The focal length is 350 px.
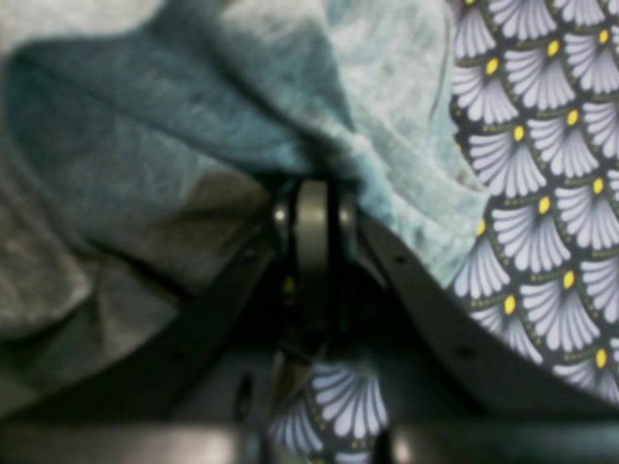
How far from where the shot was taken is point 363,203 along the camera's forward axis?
0.10 meters

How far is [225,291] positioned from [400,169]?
64mm

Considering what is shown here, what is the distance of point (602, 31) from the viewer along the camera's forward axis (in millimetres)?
134

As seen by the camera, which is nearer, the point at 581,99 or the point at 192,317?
the point at 192,317

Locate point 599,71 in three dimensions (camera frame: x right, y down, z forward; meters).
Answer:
(0.114, -0.063, 0.132)

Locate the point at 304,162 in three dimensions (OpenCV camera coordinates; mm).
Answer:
(-1, -21, 105)

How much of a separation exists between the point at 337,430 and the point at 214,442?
8.2 cm

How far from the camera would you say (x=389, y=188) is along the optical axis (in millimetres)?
107

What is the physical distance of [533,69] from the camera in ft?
0.42

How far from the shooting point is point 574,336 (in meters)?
0.12

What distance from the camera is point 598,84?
0.13 m

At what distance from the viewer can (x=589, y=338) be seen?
12.0 cm

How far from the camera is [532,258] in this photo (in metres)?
0.12

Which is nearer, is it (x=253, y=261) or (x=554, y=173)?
(x=253, y=261)

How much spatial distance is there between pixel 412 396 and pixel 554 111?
122 mm

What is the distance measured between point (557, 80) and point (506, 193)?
0.05 meters

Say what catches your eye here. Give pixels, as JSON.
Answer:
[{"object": "T-shirt", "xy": [126, 129]}]
